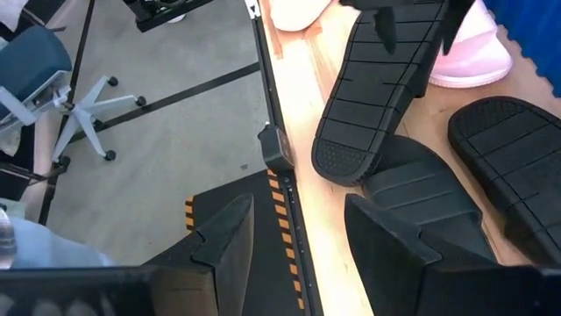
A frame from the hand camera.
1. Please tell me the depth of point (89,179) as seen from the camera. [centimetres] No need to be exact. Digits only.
168
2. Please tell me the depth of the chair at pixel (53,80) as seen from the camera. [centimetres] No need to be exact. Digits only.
140
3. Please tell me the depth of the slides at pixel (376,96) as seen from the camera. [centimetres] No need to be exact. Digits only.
31
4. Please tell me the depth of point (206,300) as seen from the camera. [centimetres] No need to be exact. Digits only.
5
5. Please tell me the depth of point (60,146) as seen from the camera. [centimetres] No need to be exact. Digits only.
175
